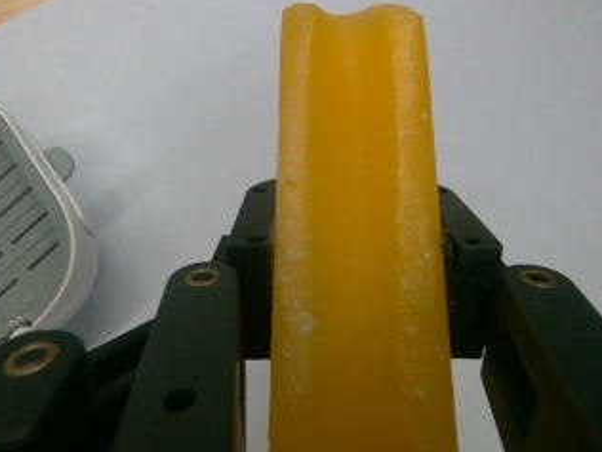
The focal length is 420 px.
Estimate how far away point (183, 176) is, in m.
0.25
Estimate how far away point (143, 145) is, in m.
0.25
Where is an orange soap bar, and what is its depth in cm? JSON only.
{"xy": [361, 332], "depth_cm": 7.5}
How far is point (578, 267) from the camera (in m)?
0.24
